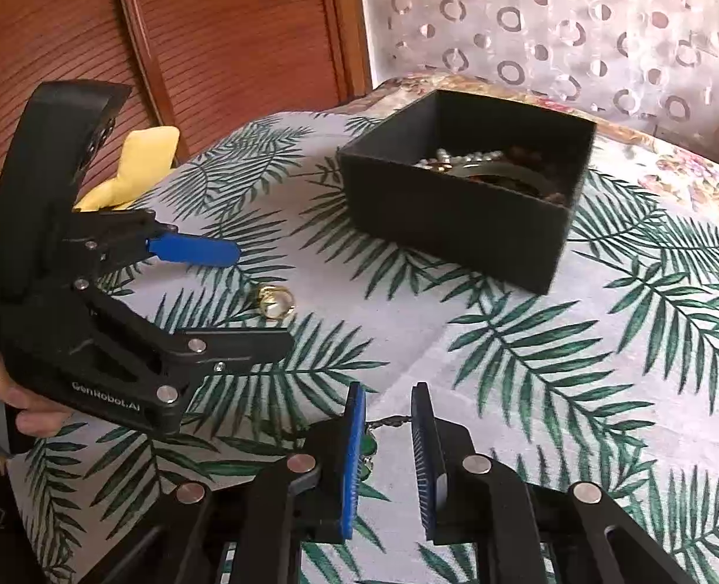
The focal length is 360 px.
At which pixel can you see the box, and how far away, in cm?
[449, 222], 17.5 cm

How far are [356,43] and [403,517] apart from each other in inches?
91.11

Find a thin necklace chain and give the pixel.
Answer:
[390,421]

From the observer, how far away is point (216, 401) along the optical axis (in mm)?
163

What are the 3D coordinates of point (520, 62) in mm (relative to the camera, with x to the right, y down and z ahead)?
(822, -1235, 1488)

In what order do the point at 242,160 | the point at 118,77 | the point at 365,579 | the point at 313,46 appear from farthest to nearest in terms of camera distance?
the point at 313,46, the point at 118,77, the point at 242,160, the point at 365,579

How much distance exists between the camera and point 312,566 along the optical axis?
107 millimetres

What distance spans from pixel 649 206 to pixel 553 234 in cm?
15.4

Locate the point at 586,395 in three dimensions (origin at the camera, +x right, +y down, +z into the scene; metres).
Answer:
(0.098, 0.045, 0.130)

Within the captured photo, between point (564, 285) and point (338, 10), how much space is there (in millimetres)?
1310

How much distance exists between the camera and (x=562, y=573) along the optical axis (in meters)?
0.046

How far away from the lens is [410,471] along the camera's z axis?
12.7 centimetres

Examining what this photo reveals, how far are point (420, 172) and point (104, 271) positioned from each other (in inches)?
6.58

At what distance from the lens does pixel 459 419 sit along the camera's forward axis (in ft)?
0.450

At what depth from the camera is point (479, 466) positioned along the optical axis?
0.069 m

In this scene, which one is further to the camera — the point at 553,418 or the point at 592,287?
the point at 592,287

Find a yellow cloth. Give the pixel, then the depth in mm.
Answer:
(150, 151), 529 mm

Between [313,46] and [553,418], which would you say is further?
[313,46]

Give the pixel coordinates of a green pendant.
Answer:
[370, 447]

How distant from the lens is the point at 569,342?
0.490 ft

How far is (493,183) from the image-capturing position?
216mm
